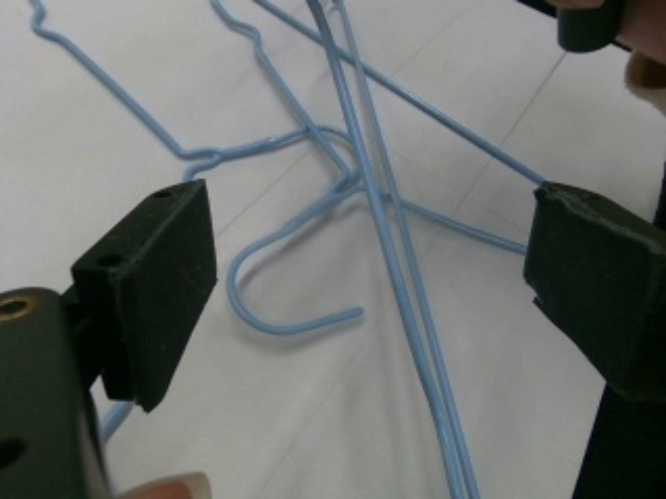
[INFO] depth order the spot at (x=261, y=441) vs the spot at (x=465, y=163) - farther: the spot at (x=465, y=163)
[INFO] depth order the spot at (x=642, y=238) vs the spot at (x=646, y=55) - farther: the spot at (x=646, y=55)
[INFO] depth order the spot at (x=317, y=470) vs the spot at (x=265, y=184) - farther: the spot at (x=265, y=184)
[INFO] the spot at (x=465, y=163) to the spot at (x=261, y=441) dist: 20 centimeters
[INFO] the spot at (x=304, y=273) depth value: 23 centimeters
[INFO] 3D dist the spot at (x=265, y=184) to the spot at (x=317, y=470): 15 centimeters
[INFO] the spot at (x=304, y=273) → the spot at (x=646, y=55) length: 18 centimeters
